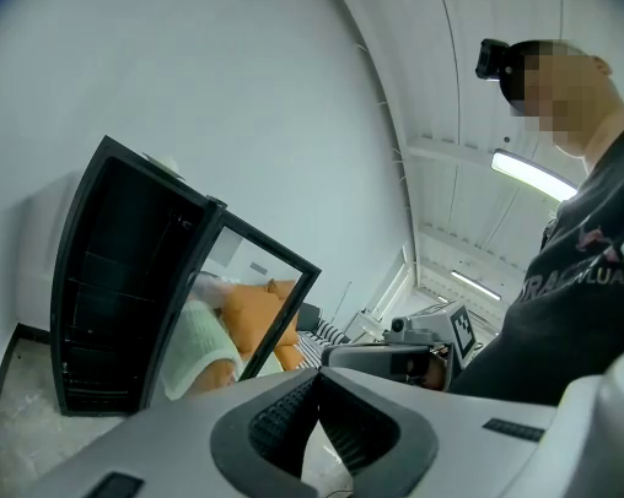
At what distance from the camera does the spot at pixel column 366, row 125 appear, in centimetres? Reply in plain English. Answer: About 172.2 cm.
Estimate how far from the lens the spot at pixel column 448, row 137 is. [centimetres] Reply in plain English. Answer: I'd estimate 176.7 cm.
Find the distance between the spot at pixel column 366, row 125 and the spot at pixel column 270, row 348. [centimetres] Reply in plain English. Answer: The distance is about 210.7 cm.
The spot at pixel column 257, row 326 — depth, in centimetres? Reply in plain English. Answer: It's 58.3 cm away.
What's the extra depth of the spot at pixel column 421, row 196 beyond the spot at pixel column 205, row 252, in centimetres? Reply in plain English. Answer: About 261.4 cm further away.
